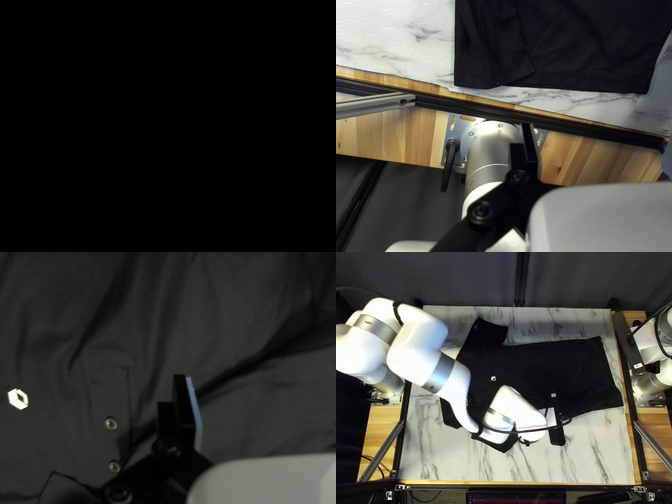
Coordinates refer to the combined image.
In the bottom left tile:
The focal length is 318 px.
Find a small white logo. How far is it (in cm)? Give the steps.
Location: (18, 399)
Edges: (15, 388), (20, 409)
Span in pixels = sqrt((20 - 15)^2 + (409 - 388)^2) = 22 px
Actual span ≈ 2.1 cm
Distance = focal length * actual span / span in pixels = 318 * 2.1 / 22 = 30.4 cm
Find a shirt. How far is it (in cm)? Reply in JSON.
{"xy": [238, 300], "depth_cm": 21.3}
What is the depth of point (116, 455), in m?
0.299
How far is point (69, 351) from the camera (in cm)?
26.1
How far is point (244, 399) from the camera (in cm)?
24.5
